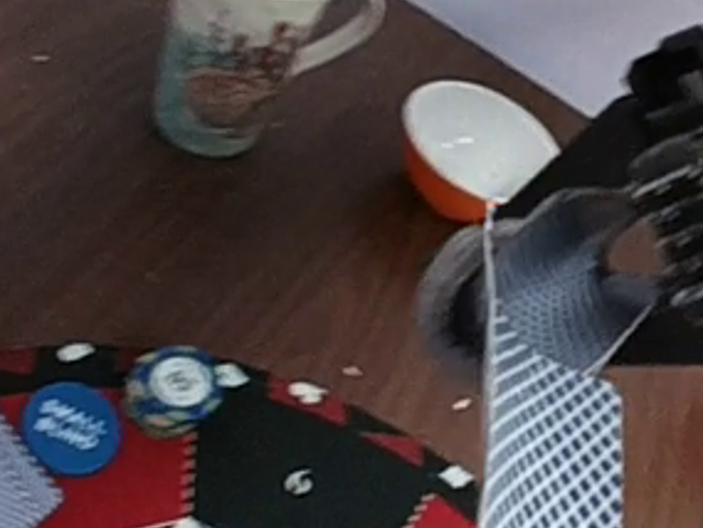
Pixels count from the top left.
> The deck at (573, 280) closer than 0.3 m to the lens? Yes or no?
Yes
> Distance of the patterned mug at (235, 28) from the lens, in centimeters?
Looks like 44.5 cm.
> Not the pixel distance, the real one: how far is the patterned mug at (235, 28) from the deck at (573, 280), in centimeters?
30.7 cm or so.
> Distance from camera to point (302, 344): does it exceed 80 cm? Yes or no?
No
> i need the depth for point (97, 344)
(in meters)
Depth: 0.422 m.
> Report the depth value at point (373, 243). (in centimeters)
Its depth is about 53.8 cm.
